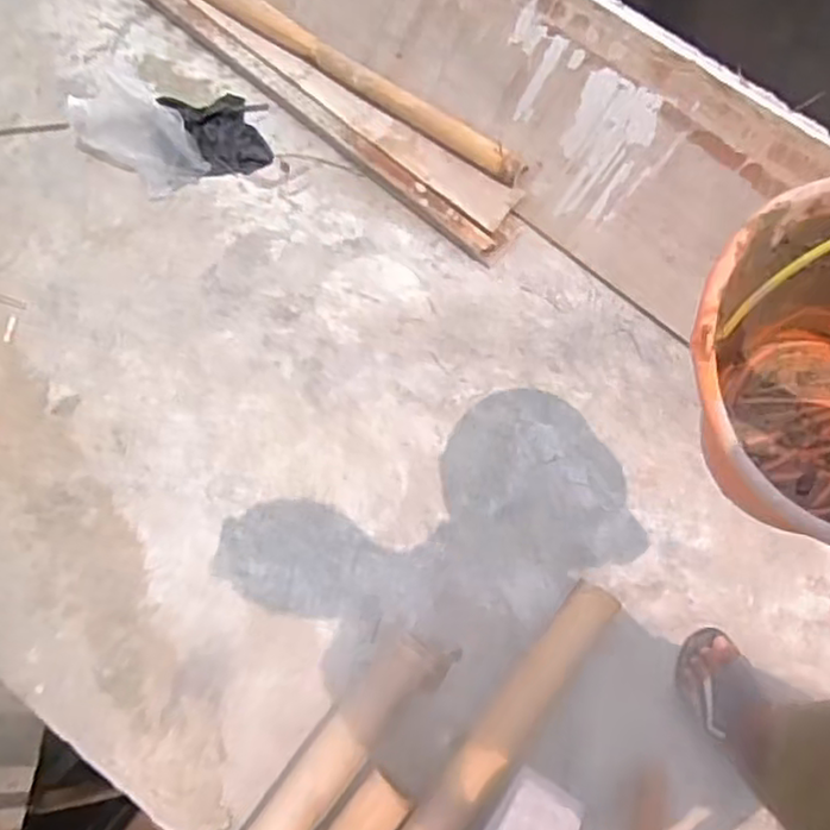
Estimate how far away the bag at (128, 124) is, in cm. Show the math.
Edges: (69, 95), (176, 191)
Physical span ≈ 27.8 cm
Span in pixels = sqrt((176 - 69)^2 + (191 - 95)^2) = 144 px
Focal length ≈ 790 px
Distance from the camera = focal length * physical span / span in pixels = 790 * 27.8 / 144 = 152.5 cm
